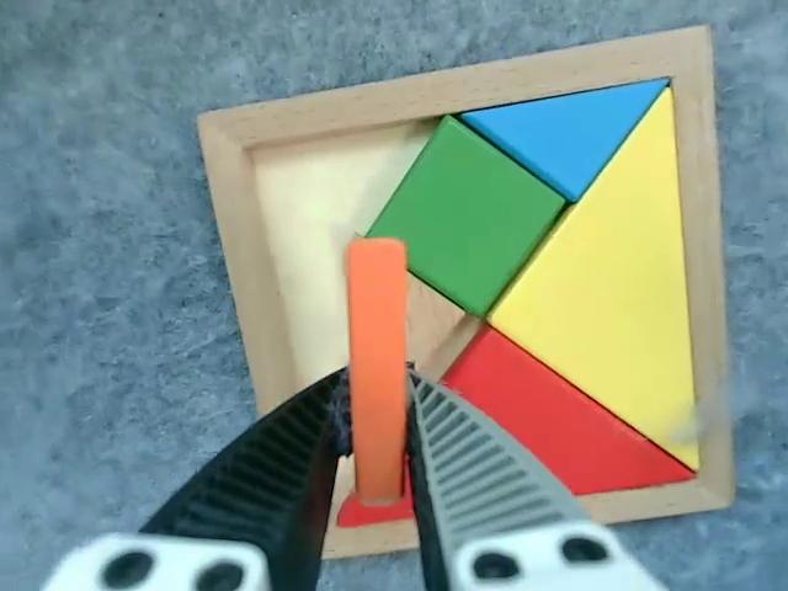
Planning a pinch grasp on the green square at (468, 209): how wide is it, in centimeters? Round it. 4 cm or so.
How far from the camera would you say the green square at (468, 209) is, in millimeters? That's 134 mm.
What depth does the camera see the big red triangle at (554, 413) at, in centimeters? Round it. Close to 14 cm.
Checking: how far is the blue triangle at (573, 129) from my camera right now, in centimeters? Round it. Its depth is about 13 cm.
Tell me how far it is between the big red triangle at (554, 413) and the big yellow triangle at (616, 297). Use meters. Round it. About 0.03 m apart.
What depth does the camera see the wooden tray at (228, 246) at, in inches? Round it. The camera is 6 in from the wooden tray at (228, 246).
